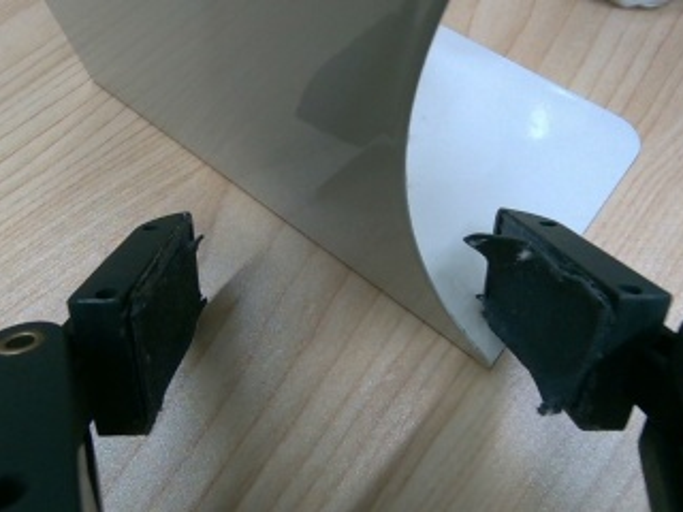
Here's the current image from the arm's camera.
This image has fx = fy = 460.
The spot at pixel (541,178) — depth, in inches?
5 inches
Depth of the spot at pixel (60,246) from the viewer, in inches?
4 inches
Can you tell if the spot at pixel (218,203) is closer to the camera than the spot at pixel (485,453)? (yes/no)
No
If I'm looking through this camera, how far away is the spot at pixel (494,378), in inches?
4 inches
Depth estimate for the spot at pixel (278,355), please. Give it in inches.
4 inches
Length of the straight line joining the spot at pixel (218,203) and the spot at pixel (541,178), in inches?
3 inches
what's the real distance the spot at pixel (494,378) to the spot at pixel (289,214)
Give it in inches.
2 inches
